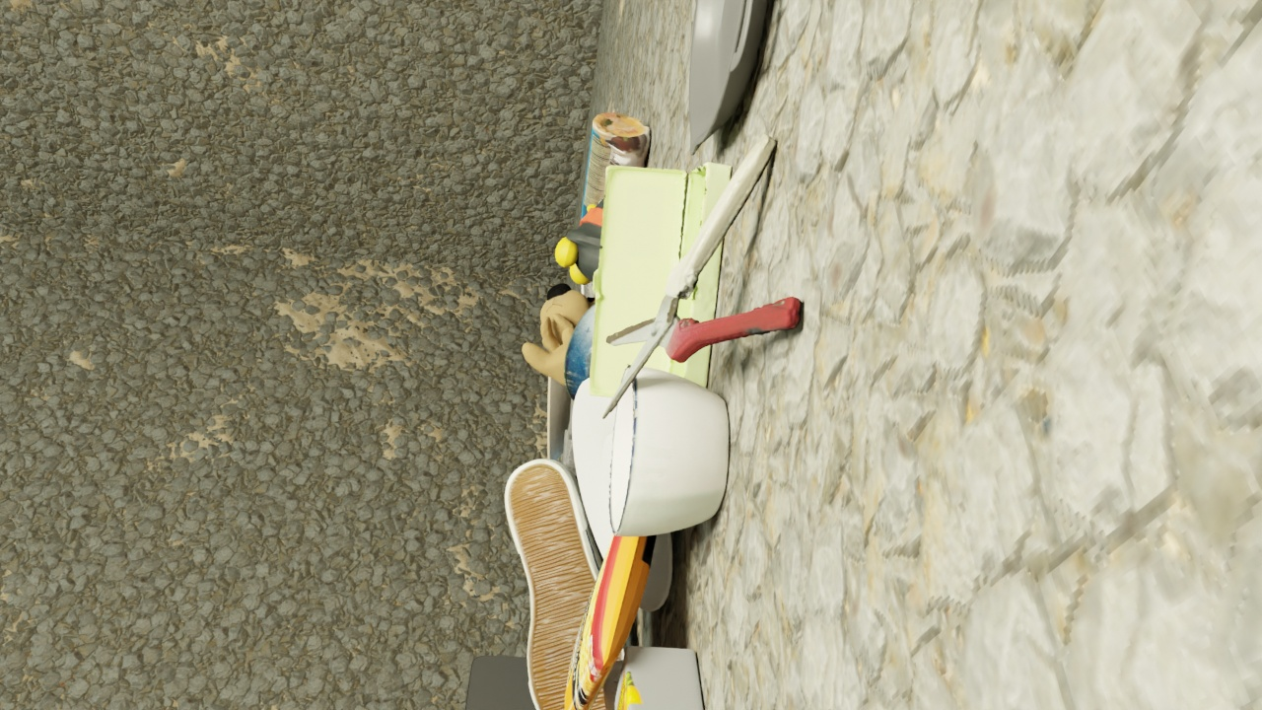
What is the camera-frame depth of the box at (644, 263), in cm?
69.9
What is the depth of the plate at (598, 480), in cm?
79.7
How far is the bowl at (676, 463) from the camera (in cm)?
60.4
